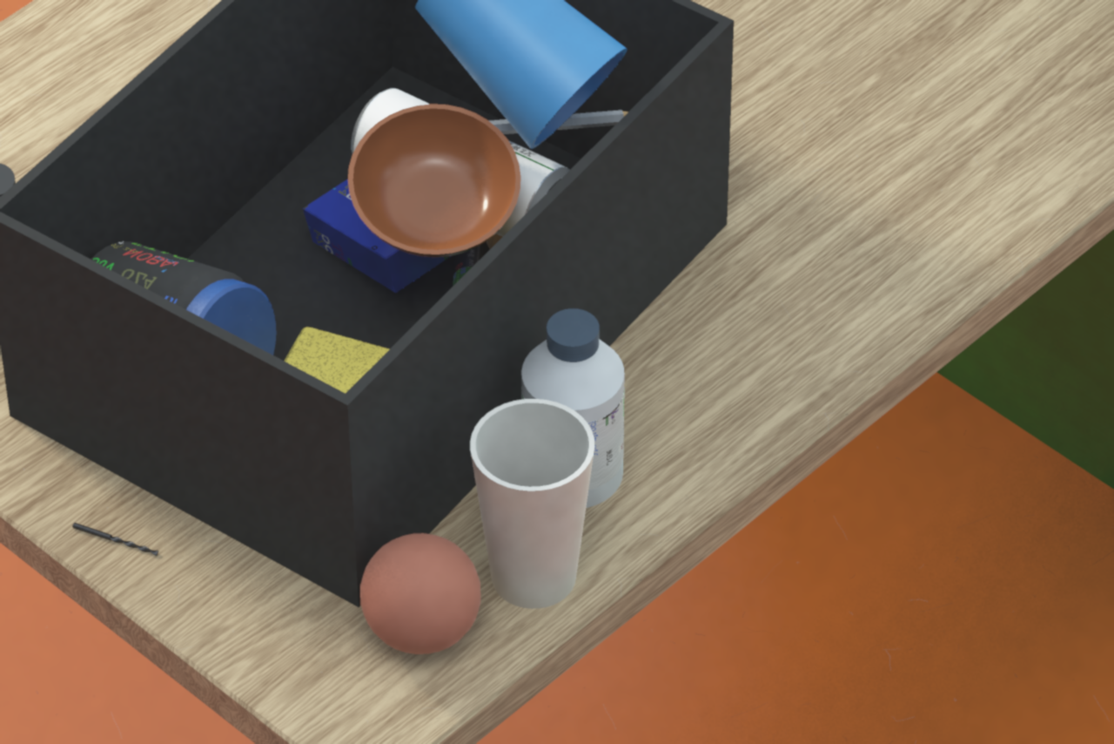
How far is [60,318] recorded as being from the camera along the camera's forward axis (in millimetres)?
2576

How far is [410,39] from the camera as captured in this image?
2855mm

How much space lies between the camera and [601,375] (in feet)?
8.425

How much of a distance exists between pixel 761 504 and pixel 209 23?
43.3 centimetres

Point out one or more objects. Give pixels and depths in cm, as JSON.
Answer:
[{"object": "ball", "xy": [420, 593], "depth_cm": 250.4}]

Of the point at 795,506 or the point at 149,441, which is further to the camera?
the point at 795,506

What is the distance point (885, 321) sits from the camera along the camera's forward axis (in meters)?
2.731

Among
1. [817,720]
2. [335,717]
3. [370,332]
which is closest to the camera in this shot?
[335,717]

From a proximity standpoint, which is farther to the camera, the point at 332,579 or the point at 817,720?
the point at 817,720

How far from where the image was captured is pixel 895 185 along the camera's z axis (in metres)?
2.812

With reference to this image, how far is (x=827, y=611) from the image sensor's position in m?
3.401

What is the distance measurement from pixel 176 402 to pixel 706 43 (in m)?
0.382

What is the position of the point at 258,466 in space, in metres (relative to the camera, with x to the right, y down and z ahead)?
(-0.169, 0.053, 2.547)

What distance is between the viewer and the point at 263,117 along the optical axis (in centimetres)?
277.0

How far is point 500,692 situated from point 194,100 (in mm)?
419

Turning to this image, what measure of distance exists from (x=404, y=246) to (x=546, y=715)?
80.4cm

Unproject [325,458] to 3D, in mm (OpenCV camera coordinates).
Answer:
(-128, 48, 2499)

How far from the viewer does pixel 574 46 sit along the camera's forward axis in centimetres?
260.9
